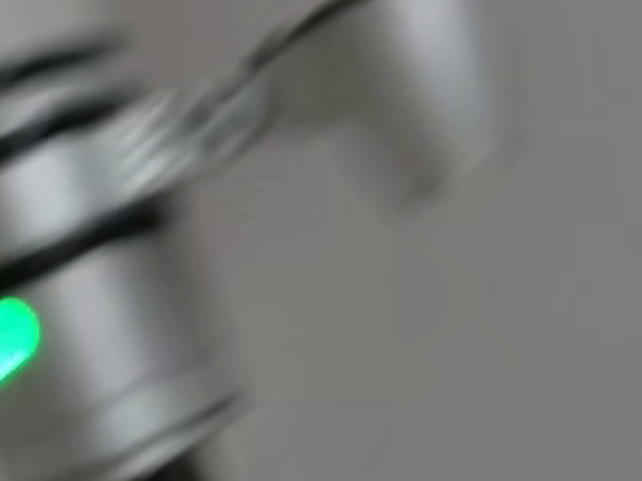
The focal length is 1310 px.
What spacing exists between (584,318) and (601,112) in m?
0.085

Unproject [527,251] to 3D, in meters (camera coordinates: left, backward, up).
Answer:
(-0.089, -0.572, -0.005)

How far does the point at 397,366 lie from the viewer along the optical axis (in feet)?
2.041

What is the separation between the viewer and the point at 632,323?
523 mm

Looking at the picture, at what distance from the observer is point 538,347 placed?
1.830 feet

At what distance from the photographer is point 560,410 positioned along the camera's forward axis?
543 millimetres

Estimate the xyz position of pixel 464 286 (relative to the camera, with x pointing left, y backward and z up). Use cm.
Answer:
(-6.5, -59.9, -2.1)

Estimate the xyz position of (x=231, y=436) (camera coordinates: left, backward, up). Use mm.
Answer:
(47, -688, -103)

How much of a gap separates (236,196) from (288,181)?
1.63 inches

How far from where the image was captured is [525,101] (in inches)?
23.05

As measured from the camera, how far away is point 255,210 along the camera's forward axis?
0.724 m

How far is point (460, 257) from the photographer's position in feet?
1.979

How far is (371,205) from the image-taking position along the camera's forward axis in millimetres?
653

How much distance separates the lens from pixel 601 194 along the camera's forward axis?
0.546 metres

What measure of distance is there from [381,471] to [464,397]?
2.40 inches
